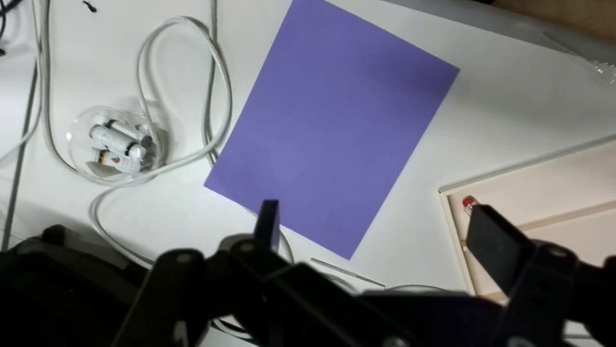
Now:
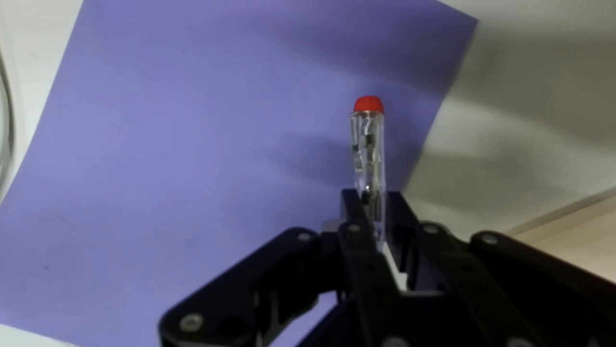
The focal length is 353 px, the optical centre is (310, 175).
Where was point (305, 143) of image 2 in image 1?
[366, 123]
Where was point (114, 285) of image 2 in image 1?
[269, 184]
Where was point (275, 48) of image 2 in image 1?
[355, 76]
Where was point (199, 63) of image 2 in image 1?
[318, 81]
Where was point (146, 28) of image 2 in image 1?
[295, 64]
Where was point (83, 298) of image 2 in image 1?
[254, 189]
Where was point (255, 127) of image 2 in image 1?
[342, 114]
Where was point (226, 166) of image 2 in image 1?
[326, 132]
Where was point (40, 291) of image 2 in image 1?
[236, 184]
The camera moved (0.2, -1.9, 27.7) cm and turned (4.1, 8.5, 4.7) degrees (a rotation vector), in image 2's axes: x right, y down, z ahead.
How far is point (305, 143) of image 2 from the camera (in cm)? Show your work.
Same point in image 1: (366, 123)
Lens distortion: small
Corrected for the turn = (366, 123) rotated by (-4.1, -8.5, -4.7) degrees = (310, 147)
Parallax in x = 310 − 305 = 5 px, too small to triangulate
Depth by eye ≈ 25.8 cm
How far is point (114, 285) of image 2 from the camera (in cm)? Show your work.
Same point in image 1: (269, 184)
Lens distortion: small
Corrected for the turn = (269, 184) rotated by (-4.1, -8.5, -4.7) degrees = (216, 216)
Parallax in x = 216 − 114 = 102 px
Pixels from centre = 216 − 310 = -94 px
Depth = (focal length × move right − pixels from centre × move ahead) / parallax = (353 × 0.2 − (-94) × 27.7) / 102 = (70.6 − (-2603.8)) / 102 = 2674.4 / 102 = 26.2 cm
